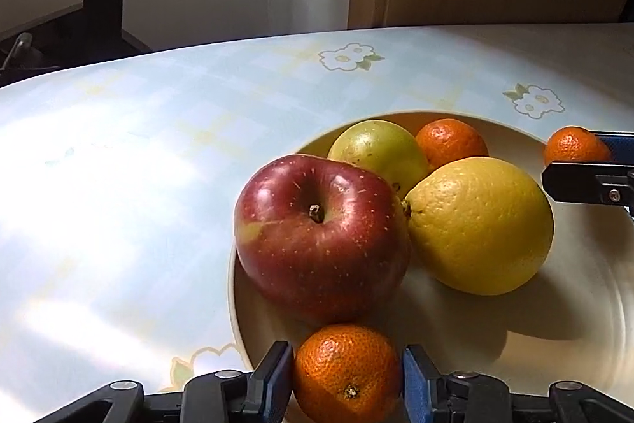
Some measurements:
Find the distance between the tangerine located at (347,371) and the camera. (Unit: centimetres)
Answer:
14cm
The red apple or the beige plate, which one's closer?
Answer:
The red apple
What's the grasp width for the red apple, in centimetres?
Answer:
6cm
